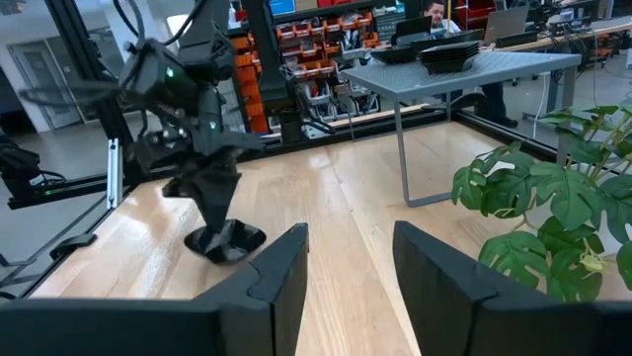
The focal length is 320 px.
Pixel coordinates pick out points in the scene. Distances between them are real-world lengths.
Please give distance of point column 393, row 191 from point column 399, row 248. Roughly is fine. 0.39m
Quick one: depth of point column 186, row 278? Roughly is fine. 0.37m
Measure how much further back point column 132, row 234 is relative to point column 553, row 245. Roughly is fine. 0.26m
Which is nearer to the camera, would you say: point column 422, row 275 or point column 393, row 191? point column 422, row 275
How far away does point column 360, row 60 sit from the point where this was shot? Roughly is fine. 2.04m
What is the distance between the camera and point column 399, row 248? Roughly is fine. 0.10m
